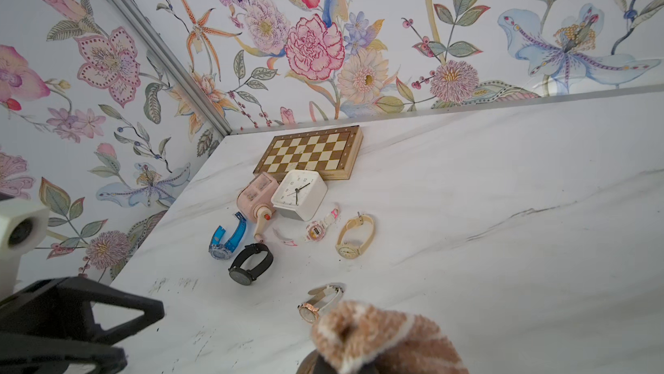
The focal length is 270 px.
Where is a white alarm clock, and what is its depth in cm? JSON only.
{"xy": [300, 194], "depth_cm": 51.6}
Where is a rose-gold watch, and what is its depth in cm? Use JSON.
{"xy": [327, 295], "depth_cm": 40.4}
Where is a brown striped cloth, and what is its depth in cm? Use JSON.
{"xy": [400, 352], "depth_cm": 8.3}
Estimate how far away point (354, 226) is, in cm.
46.1
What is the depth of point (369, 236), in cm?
43.8
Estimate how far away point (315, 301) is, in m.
0.403
